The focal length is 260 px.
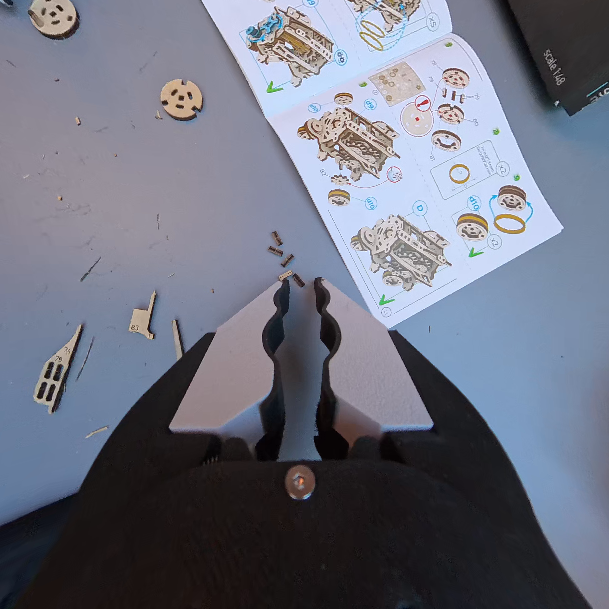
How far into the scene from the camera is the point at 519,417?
162 millimetres

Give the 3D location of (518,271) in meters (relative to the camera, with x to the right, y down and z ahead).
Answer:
(0.140, -0.021, 0.167)

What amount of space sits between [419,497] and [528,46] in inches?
10.51

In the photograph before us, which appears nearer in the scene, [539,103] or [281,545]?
[281,545]

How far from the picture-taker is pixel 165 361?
0.489 feet

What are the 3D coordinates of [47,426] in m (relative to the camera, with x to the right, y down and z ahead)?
(-0.143, 0.068, 0.142)

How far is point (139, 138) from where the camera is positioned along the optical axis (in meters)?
0.155

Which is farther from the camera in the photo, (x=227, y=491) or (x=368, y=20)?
(x=368, y=20)

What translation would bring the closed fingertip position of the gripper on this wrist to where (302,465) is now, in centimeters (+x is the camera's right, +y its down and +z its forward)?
(0.1, 4.6, -10.0)

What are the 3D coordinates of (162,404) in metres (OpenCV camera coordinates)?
(-0.038, 0.027, 0.069)

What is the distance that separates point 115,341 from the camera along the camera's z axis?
0.484 feet

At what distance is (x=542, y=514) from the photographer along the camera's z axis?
0.520 feet

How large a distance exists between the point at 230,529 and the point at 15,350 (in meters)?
0.179

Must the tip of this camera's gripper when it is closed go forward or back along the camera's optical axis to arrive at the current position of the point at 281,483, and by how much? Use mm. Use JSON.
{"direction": "back", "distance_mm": 103}

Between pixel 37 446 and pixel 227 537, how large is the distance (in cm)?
17.1

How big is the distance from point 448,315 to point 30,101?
284mm

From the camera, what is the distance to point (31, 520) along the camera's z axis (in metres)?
0.130

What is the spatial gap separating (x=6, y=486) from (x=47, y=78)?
23.4 cm

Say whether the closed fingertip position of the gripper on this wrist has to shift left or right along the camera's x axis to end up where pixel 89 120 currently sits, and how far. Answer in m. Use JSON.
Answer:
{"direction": "left", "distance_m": 0.127}

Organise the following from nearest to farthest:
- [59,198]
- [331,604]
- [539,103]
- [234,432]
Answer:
1. [331,604]
2. [234,432]
3. [59,198]
4. [539,103]

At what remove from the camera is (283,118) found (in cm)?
16.0

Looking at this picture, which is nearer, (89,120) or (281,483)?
(281,483)

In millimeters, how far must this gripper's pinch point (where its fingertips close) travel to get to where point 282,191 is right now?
59

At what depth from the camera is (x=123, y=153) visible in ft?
0.504

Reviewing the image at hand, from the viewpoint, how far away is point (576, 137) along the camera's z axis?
0.576ft

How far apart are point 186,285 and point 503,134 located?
22.6 cm

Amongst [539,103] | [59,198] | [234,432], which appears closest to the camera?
[234,432]
